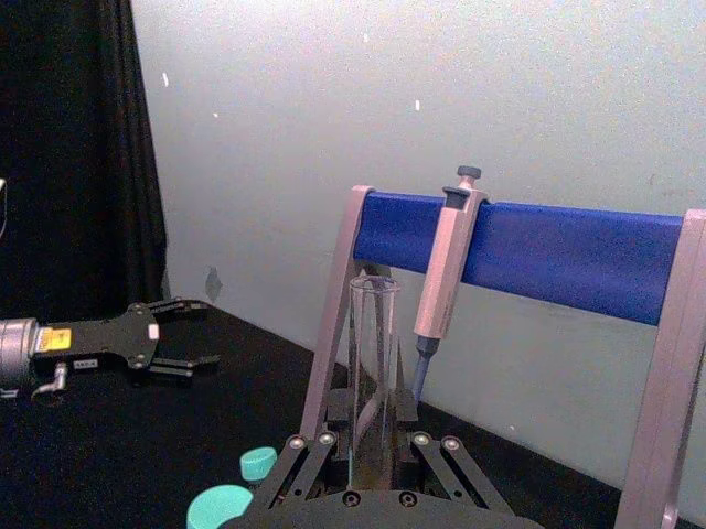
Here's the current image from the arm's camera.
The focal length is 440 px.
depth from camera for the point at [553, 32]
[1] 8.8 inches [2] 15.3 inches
[2]
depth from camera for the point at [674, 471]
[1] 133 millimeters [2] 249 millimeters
[2]
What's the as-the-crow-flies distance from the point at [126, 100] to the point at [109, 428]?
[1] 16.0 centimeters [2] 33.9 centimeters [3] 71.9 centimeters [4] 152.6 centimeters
[3]
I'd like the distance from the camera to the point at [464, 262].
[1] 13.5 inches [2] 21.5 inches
[1]
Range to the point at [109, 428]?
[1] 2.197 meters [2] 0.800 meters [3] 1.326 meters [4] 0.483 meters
[4]
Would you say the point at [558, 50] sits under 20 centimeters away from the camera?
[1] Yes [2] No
[2]
